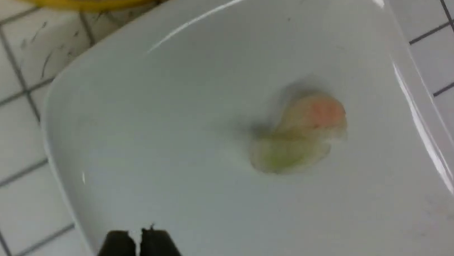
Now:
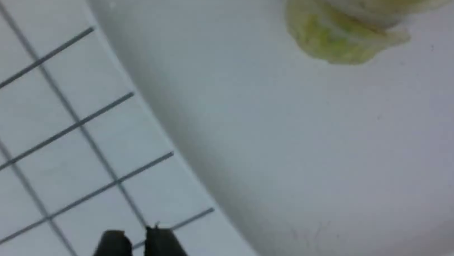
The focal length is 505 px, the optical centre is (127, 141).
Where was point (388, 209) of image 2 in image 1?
out of view
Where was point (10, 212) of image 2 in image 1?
out of view
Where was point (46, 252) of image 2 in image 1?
out of view
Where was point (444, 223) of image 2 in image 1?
out of view
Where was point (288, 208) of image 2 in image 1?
out of view
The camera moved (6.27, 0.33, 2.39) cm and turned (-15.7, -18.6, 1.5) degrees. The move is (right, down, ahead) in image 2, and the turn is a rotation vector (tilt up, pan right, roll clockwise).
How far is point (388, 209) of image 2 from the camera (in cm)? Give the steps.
In image 1: out of view, so can't triangulate
Depth ≈ 26.3 cm
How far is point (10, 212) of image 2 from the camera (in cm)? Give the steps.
In image 1: out of view, so can't triangulate
Depth ≈ 29.4 cm
